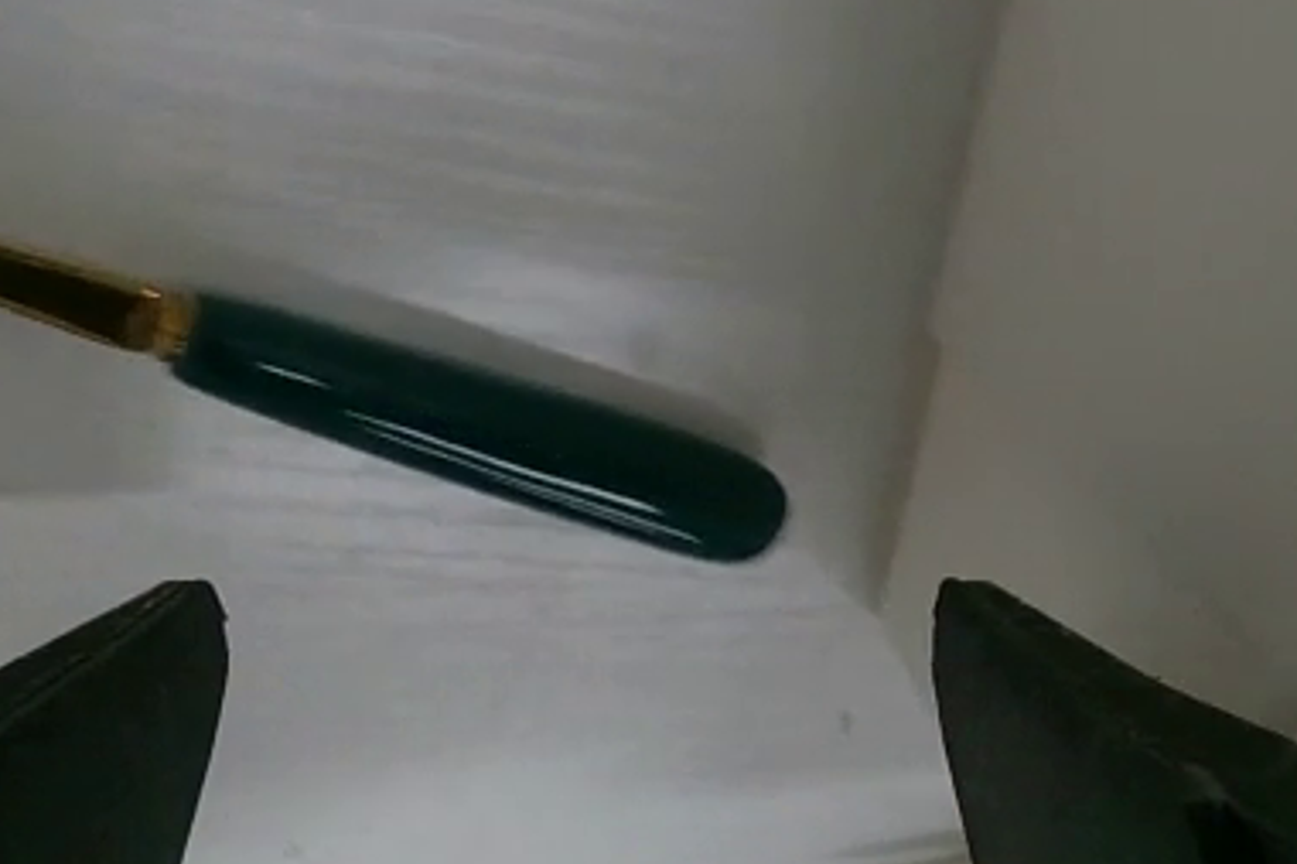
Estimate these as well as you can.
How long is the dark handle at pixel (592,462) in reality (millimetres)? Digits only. 81
